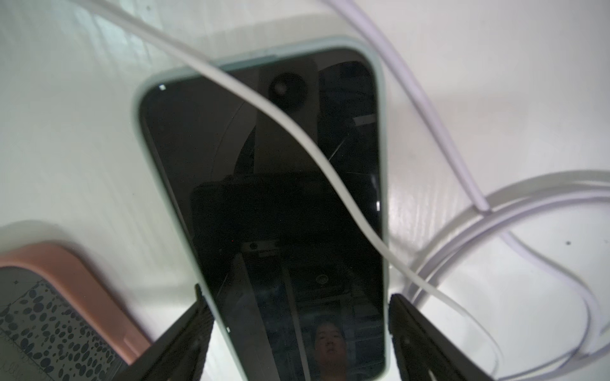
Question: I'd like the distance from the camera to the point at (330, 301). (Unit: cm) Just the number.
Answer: 9.5

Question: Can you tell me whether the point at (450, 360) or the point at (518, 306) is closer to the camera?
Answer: point at (450, 360)

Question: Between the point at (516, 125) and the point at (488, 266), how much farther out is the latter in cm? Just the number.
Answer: 2.3

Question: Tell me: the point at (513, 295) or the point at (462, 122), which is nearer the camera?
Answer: point at (462, 122)

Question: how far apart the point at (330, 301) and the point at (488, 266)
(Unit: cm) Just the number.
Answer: 7.4

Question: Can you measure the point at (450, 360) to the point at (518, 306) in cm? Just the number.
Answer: 8.3

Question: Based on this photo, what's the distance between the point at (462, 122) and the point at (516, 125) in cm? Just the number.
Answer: 2.0

